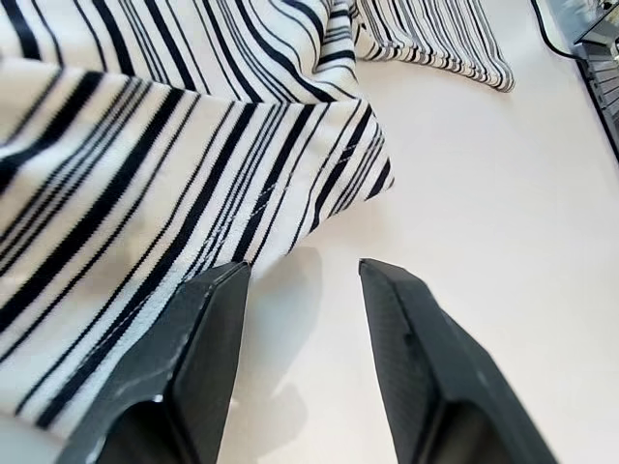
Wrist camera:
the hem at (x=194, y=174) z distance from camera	95 mm.
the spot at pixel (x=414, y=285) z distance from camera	72 mm.
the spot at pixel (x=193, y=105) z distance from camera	95 mm.
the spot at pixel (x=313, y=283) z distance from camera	124 mm.
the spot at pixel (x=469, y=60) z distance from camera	235 mm.
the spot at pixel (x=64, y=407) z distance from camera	73 mm.
